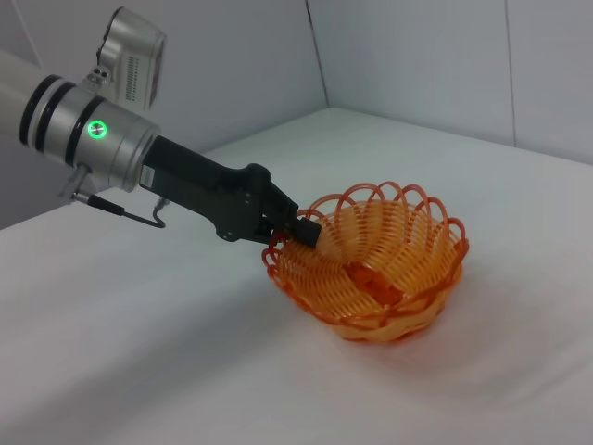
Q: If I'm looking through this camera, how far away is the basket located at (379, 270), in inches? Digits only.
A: 16.8
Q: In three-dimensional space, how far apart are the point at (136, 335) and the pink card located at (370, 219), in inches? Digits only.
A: No pink card visible
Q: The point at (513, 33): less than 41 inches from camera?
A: Yes
